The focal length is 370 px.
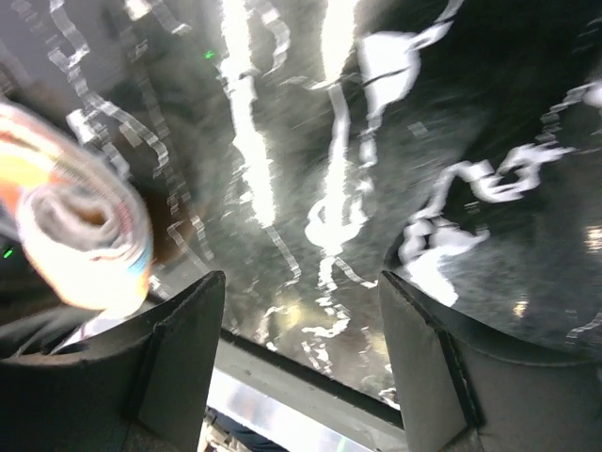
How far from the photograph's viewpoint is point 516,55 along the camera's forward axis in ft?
0.250

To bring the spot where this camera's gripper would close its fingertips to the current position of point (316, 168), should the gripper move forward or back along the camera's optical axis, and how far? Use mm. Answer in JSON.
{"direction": "back", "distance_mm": 21}

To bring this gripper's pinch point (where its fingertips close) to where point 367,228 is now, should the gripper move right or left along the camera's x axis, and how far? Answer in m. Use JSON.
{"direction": "right", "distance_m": 0.025}

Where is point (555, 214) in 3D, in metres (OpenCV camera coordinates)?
(0.068, -0.004, 0.099)

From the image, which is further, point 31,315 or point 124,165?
point 31,315

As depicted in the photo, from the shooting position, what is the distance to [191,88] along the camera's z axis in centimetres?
12.7

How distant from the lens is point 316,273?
181 mm

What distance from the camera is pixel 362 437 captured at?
0.373m

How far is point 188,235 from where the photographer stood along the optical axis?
0.217m

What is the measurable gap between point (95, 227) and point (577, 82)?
201mm

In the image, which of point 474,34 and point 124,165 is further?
point 124,165

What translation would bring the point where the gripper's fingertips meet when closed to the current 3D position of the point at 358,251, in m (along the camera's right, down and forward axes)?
(0.024, -0.010, 0.003)

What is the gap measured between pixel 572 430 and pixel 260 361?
0.323m

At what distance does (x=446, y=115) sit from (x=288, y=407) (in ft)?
1.362

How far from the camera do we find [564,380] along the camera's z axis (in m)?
0.045

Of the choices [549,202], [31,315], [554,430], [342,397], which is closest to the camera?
[554,430]

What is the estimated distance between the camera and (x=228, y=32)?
0.104 meters

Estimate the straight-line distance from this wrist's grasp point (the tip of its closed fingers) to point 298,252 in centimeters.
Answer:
2.6

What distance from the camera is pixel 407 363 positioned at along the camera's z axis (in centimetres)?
10.7

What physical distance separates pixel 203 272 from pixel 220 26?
0.175 meters

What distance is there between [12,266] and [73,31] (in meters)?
0.413

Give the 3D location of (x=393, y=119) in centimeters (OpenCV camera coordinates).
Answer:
(2.4, -3.0, 10.0)

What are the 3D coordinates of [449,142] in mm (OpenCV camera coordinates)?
(39, -23, 98)

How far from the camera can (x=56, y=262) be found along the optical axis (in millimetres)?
174

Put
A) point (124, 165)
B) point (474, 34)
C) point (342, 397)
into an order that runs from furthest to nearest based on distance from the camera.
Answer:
1. point (342, 397)
2. point (124, 165)
3. point (474, 34)

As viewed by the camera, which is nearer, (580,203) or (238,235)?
(580,203)
